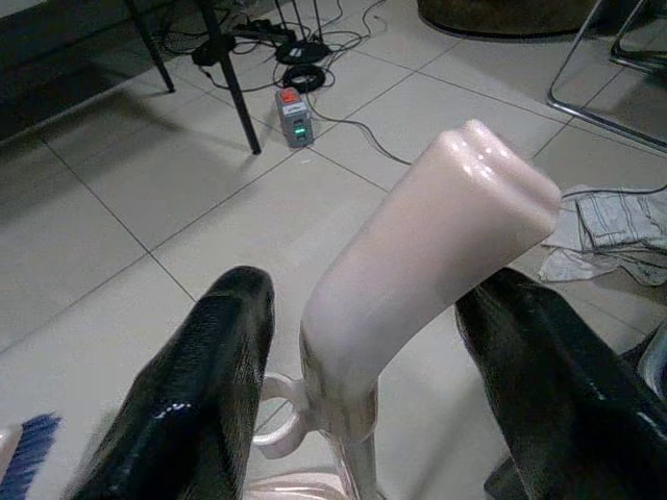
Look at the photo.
The image puts the pale grip at [417, 271] at a depth of 73mm.
The spot at pixel [492, 324] lies at roughly 79mm from the camera.
From where the picture was taken, the spot at pixel [42, 342] is about 933mm away.
The spot at pixel [413, 275] has a depth from the camera of 74mm.
The spot at pixel [303, 110] is farther from the camera than the spot at pixel [467, 467] by 520mm.
Judging by eye, the spot at pixel [578, 251] is 898mm from the camera.
